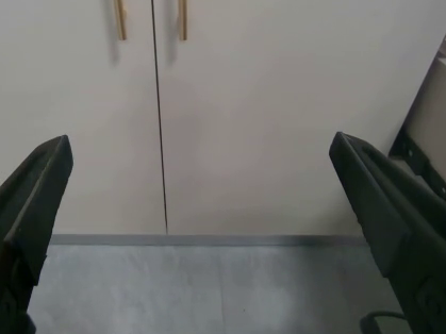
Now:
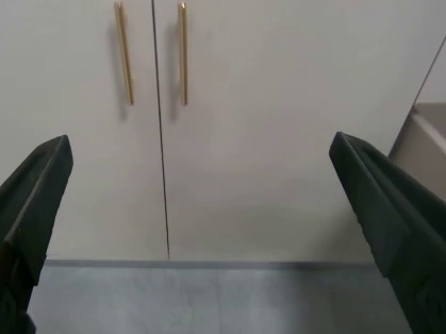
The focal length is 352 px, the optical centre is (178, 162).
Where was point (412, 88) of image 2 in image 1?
[441, 23]
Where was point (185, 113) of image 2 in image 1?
[184, 49]
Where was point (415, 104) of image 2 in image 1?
[442, 49]
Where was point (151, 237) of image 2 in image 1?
[147, 208]
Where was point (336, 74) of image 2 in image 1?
[356, 5]
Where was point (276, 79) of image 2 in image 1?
[287, 11]
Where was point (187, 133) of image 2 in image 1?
[187, 80]
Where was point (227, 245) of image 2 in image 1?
[230, 216]
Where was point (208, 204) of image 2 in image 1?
[209, 168]
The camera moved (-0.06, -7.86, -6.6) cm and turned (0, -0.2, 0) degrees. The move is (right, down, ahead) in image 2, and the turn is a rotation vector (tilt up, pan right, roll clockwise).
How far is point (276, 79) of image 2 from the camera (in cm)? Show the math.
In image 1: (287, 11)
Lens distortion: small
Corrected for the turn = (287, 11) rotated by (0, 0.2, 0) degrees = (288, 11)
Shift in y = 11 − 79 = -68 px
Pixels from centre = 11 − 162 = -151 px
Depth = (focal length × move down − pixels from centre × move ahead) ÷ shift = (352 × (-7.86) − (-151) × (-6.6)) ÷ (-68) = (-2766.72 − 996.6) ÷ (-68) = -3763.32 ÷ (-68) = 55.3 cm
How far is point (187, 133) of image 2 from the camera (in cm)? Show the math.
In image 1: (187, 80)
Lens distortion: small
Corrected for the turn = (187, 80) rotated by (0, 0.2, 0) degrees = (188, 80)
Shift in y = 80 − 133 = -53 px
Pixels from centre = 80 − 162 = -82 px
Depth = (focal length × move down − pixels from centre × move ahead) ÷ shift = (352 × (-7.86) − (-82) × (-6.6)) ÷ (-53) = (-2766.72 − 541.2) ÷ (-53) = -3307.92 ÷ (-53) = 62.4 cm
